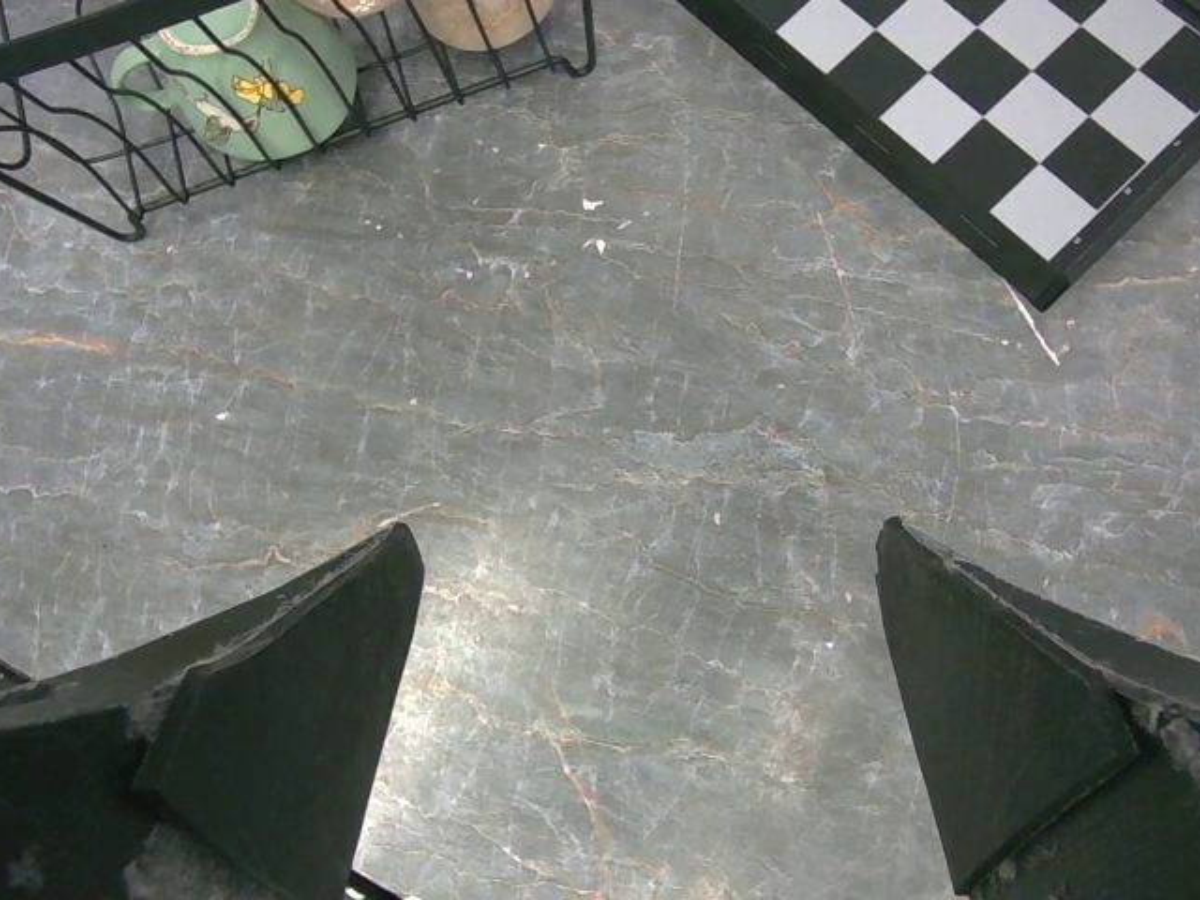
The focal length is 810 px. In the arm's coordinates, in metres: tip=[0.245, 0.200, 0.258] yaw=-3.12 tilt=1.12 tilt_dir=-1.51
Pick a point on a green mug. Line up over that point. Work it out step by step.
Green mug: pixel (246, 120)
Going straight down, the gripper lands at: (692, 607)
Offset right in the picture ≈ -0.218 m
Offset up in the picture ≈ 0.237 m
Picture right, in the arm's axes = (cos(yaw), sin(yaw)) = (cos(-3.12), sin(-3.12)) = (-1.000, -0.022)
Picture up, in the arm's axes = (-sin(yaw), cos(yaw)) = (0.022, -1.000)
Move = offset right * picture right + offset up * picture up = -0.218 * (-1.000, -0.022) + 0.237 * (0.022, -1.000) = (0.223, -0.232) m
Goal = tip + move = (0.245, 0.200) + (0.223, -0.232) = (0.468, -0.032) m
Distance to move = sqrt(0.223^2 + (-0.232)^2) = 0.322 m
Lined up before moving (within 0.02 m)? 0.322 >= 0.02, so no
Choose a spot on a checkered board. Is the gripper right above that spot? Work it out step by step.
Checkered board: pixel (1030, 107)
Going straight down, the gripper lands at: (692, 607)
Offset right in the picture ≈ 0.169 m
Offset up in the picture ≈ 0.235 m
Picture right, in the arm's axes = (cos(yaw), sin(yaw)) = (cos(-3.12), sin(-3.12)) = (-1.000, -0.022)
Picture up, in the arm's axes = (-sin(yaw), cos(yaw)) = (0.022, -1.000)
Move = offset right * picture right + offset up * picture up = 0.169 * (-1.000, -0.022) + 0.235 * (0.022, -1.000) = (-0.164, -0.239) m
Goal = tip + move = (0.245, 0.200) + (-0.164, -0.239) = (0.081, -0.039) m
Distance to move = sqrt((-0.164)^2 + (-0.239)^2) = 0.290 m
Lined up (within 0.02 m)? 0.290 >= 0.02, so no
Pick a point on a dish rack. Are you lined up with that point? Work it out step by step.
Dish rack: pixel (152, 164)
Going straight down, the gripper lands at: (692, 607)
Offset right in the picture ≈ -0.298 m
Offset up in the picture ≈ 0.243 m
Picture right, in the arm's axes = (cos(yaw), sin(yaw)) = (cos(-3.12), sin(-3.12)) = (-1.000, -0.022)
Picture up, in the arm's axes = (-sin(yaw), cos(yaw)) = (0.022, -1.000)
Move = offset right * picture right + offset up * picture up = -0.298 * (-1.000, -0.022) + 0.243 * (0.022, -1.000) = (0.303, -0.236) m
Goal = tip + move = (0.245, 0.200) + (0.303, -0.236) = (0.548, -0.036) m
Distance to move = sqrt(0.303^2 + (-0.236)^2) = 0.384 m
Lined up (within 0.02 m)? 0.384 >= 0.02, so no
